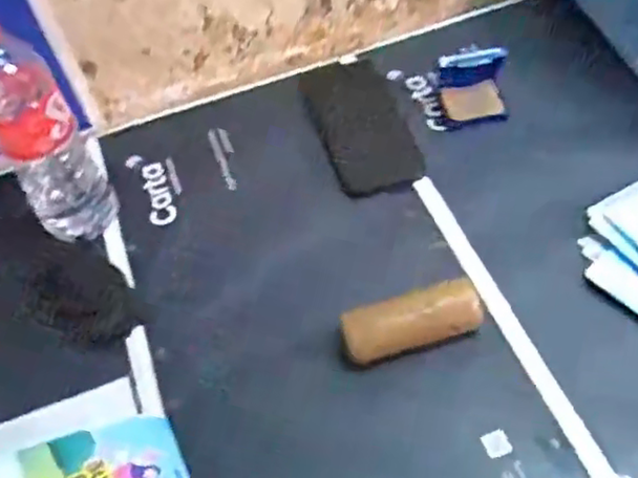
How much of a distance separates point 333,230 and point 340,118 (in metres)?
0.142

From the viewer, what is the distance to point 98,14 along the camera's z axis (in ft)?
2.176

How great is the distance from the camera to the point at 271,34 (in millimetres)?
753

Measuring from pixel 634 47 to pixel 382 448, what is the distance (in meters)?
0.477

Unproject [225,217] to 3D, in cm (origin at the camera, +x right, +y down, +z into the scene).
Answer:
(-8.9, -2.0, 66.2)

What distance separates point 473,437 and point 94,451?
0.879ft

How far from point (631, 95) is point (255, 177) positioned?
402mm

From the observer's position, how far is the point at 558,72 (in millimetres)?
761

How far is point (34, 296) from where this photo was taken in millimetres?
643

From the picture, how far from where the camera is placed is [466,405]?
0.513 m

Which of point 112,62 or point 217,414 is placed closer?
point 217,414

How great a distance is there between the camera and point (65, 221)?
0.654 meters

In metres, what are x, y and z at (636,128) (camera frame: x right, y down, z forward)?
(0.334, -0.117, 0.715)

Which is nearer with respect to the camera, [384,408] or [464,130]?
[384,408]

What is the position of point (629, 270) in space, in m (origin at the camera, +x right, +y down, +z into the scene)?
(0.257, 0.026, 0.562)

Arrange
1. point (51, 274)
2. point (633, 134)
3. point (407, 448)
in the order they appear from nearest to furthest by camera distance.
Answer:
point (407, 448)
point (51, 274)
point (633, 134)

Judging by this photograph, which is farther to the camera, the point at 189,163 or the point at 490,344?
the point at 189,163

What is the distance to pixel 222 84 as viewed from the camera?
78.0 centimetres

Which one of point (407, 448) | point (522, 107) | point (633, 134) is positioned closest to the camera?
point (407, 448)

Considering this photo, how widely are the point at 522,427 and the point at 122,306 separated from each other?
353mm

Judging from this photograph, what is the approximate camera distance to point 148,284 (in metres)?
0.623

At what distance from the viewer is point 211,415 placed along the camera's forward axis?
0.532 meters

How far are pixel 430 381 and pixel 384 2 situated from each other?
44.4 centimetres
